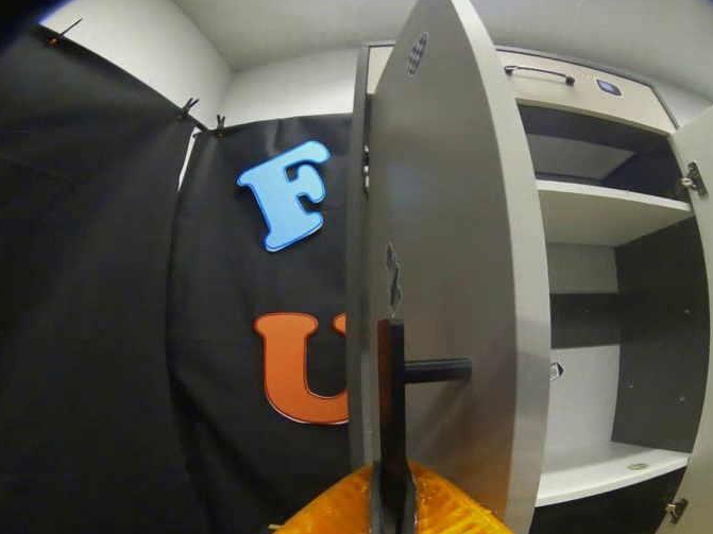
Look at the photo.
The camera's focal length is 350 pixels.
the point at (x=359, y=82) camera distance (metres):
0.388
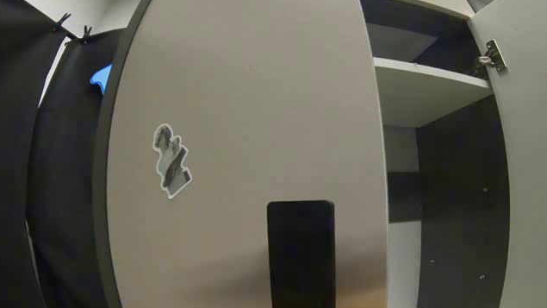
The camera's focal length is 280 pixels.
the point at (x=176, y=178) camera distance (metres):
0.220
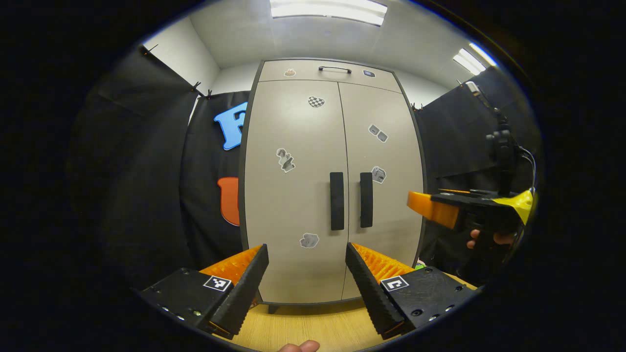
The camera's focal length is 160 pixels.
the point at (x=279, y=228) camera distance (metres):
0.332
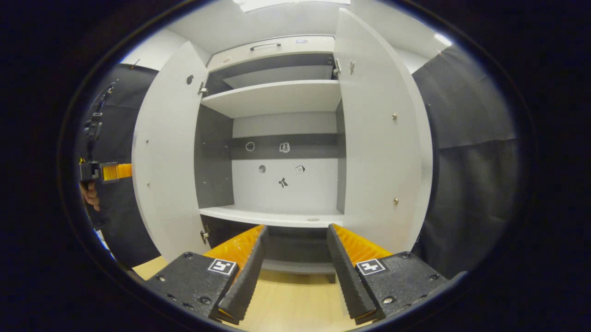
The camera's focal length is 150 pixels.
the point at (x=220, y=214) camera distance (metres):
0.414
